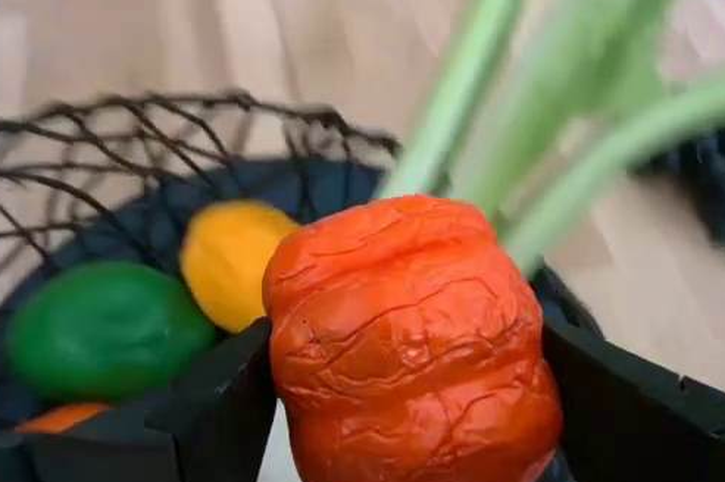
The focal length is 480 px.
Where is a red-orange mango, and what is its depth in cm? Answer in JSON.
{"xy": [408, 340], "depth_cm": 8.1}
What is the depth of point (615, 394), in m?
0.074
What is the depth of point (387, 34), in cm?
37.6
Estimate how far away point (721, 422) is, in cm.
5.9
